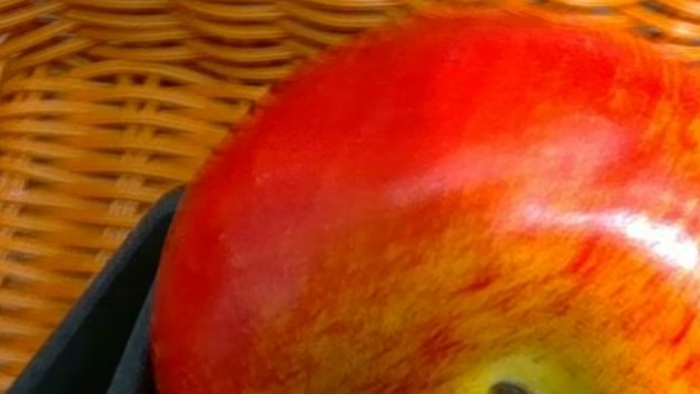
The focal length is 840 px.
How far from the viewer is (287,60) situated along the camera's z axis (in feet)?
0.611

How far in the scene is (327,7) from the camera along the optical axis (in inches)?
6.72

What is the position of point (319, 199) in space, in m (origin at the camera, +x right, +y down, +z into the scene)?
(-0.003, 0.000, 0.075)

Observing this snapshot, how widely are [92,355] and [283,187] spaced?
31 mm

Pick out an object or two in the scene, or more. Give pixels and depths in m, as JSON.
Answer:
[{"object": "red apple", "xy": [512, 340], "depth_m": 0.073}]

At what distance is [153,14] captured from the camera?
0.182 m

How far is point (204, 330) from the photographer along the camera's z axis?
0.080 meters

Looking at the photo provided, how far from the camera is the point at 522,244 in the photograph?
71 millimetres

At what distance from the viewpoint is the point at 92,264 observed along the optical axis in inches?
7.08

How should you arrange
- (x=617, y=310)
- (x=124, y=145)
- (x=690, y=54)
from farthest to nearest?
1. (x=124, y=145)
2. (x=690, y=54)
3. (x=617, y=310)

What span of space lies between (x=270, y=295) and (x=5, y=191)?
0.126m

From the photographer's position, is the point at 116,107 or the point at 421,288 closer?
the point at 421,288

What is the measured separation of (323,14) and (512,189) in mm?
109

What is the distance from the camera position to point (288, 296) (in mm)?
75

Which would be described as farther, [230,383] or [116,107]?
[116,107]

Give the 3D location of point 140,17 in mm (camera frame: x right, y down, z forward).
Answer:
(-44, -38, 182)

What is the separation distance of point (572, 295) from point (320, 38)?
117 millimetres

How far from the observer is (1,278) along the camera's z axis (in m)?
0.179
